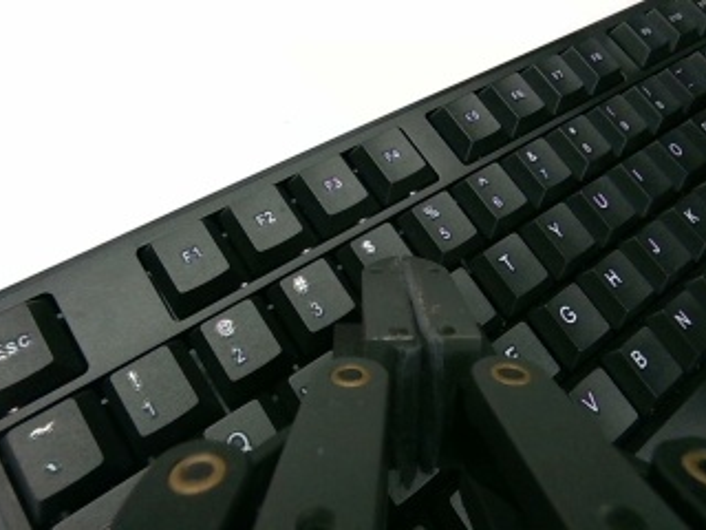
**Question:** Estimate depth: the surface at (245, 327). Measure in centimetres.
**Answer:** 10.2

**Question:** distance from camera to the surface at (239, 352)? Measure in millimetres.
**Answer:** 100

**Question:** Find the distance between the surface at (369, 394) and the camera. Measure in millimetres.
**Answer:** 65

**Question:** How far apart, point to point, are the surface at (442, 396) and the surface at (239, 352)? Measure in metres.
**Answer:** 0.045

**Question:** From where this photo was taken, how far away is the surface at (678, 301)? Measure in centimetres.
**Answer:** 12.5

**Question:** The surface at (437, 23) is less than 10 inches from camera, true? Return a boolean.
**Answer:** true

